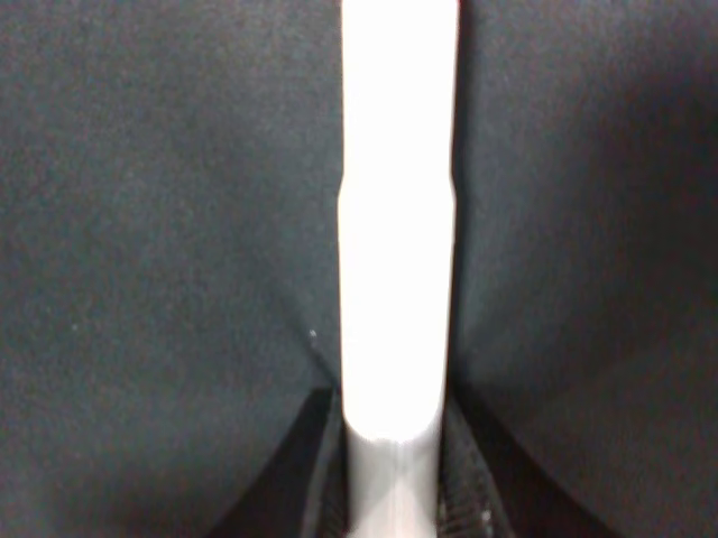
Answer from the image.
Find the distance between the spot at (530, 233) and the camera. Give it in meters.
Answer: 0.106 meters.
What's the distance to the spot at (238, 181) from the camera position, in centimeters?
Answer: 10.0 centimeters.
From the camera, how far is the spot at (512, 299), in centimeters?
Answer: 11.1 centimeters.
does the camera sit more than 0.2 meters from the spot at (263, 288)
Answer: No.
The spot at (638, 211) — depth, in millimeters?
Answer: 106 millimeters.
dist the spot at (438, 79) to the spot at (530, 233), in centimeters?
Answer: 3.1 centimeters.
